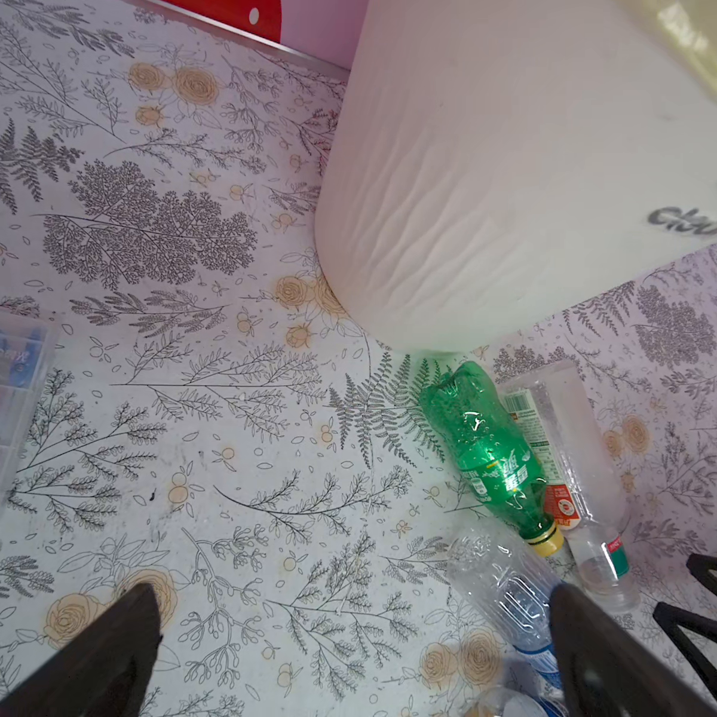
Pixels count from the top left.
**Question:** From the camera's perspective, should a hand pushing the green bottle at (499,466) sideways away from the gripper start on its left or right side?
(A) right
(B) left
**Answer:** B

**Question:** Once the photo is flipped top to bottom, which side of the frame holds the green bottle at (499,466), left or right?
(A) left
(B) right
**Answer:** B

